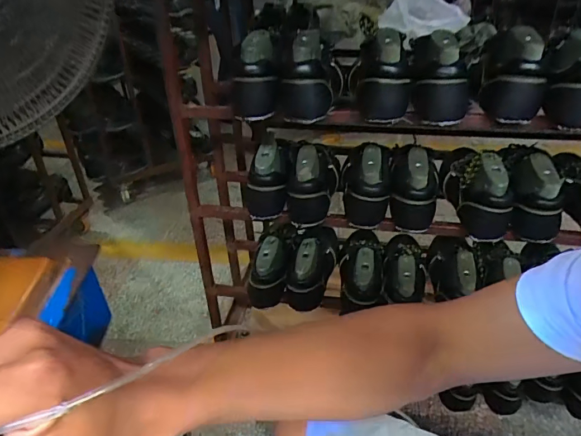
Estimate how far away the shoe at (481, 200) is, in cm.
77.0
